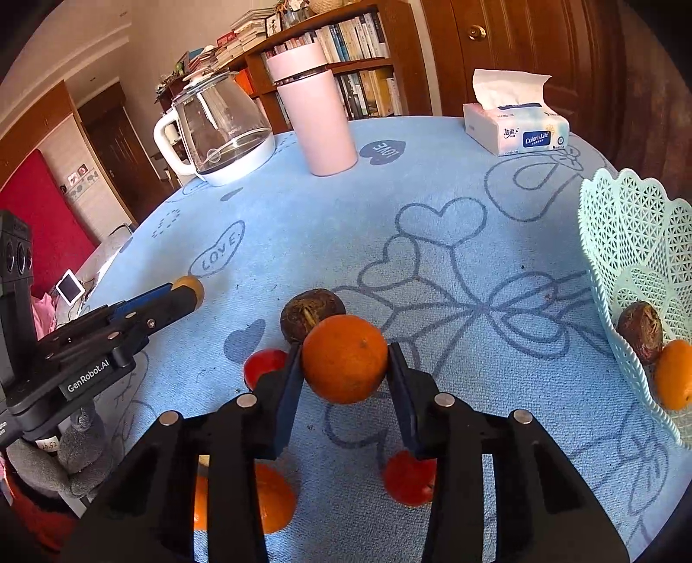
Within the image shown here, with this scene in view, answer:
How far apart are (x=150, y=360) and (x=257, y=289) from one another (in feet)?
0.41

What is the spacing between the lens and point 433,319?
0.15m

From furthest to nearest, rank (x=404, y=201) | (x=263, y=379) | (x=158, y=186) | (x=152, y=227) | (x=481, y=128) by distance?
(x=158, y=186)
(x=152, y=227)
(x=481, y=128)
(x=404, y=201)
(x=263, y=379)

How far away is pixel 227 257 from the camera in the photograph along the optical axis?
0.818 ft

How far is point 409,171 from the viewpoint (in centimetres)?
26.2

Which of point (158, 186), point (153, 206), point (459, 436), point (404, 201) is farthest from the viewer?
point (158, 186)

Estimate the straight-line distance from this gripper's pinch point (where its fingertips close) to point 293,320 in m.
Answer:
0.04

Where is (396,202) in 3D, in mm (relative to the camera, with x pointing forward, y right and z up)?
(229, 48, 73)

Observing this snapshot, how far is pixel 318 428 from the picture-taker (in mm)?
127

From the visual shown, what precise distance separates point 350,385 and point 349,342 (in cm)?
1.7

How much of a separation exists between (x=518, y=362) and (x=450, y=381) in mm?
41

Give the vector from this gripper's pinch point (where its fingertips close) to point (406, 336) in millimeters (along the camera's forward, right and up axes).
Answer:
(20, 35, 6)

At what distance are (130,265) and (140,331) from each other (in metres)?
0.30

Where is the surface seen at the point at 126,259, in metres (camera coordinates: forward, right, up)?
(0.325, -0.351, 0.040)

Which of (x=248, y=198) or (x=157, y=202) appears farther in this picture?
(x=157, y=202)

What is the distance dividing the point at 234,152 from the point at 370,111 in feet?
2.86

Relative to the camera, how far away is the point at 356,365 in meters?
0.10

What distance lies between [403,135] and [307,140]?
0.486 ft

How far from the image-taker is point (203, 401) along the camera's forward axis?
0.500ft

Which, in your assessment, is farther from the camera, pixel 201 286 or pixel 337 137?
pixel 337 137

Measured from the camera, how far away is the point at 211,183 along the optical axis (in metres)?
0.40

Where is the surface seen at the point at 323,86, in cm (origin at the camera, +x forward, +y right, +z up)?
(22.6, -2.1, 20.9)

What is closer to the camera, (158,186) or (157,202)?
(157,202)

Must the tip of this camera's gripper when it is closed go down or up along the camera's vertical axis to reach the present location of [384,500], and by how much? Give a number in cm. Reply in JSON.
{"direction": "down", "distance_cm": 6.6}

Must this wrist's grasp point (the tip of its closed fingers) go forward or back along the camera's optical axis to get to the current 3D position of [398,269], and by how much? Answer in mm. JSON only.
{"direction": "forward", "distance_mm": 53}

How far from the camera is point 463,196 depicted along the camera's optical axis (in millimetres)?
212

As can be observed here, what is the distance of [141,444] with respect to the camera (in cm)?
4.8
